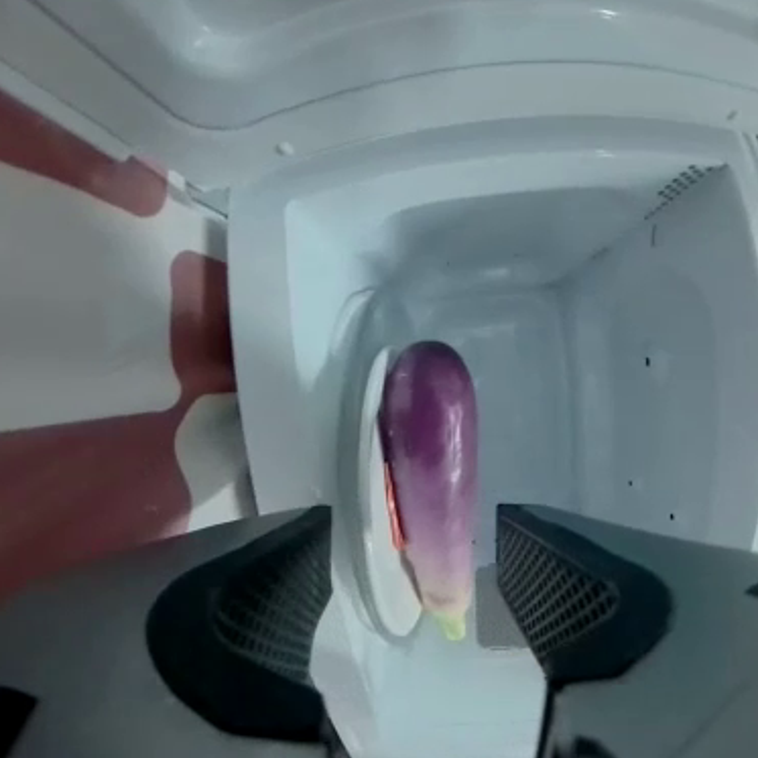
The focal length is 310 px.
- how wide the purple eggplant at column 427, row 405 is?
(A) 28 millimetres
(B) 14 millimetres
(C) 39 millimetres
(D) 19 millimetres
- (C)
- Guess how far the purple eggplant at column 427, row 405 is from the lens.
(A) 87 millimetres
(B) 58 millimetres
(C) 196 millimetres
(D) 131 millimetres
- (D)
